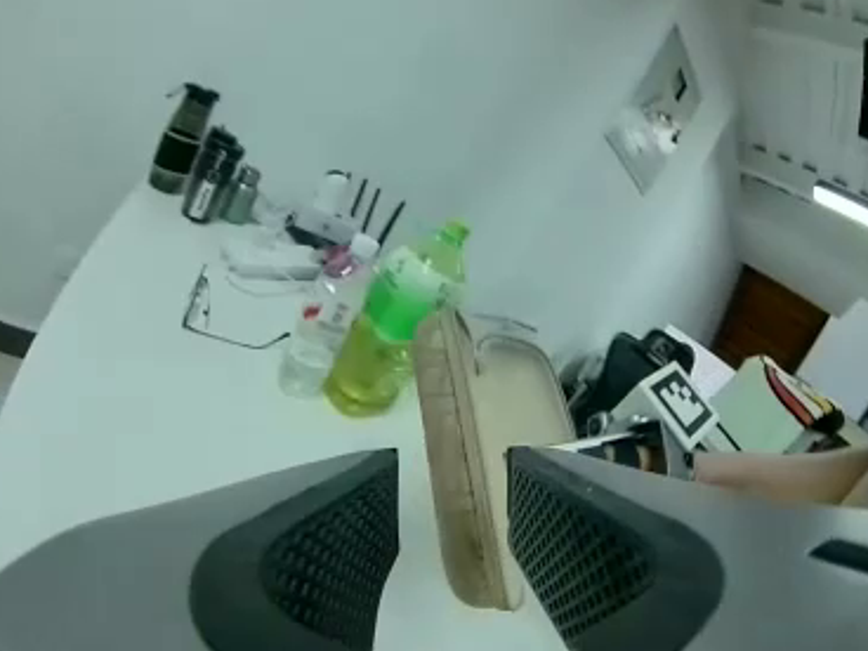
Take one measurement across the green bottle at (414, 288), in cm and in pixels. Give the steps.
Real size ≈ 29.7 cm
Edge pixels: (340, 410), (456, 221)
Apparent size = √((456 − 340)² + (410 − 221)²) = 222 px
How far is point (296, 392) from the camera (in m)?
0.436
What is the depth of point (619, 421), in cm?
27.8
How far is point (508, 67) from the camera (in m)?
1.102
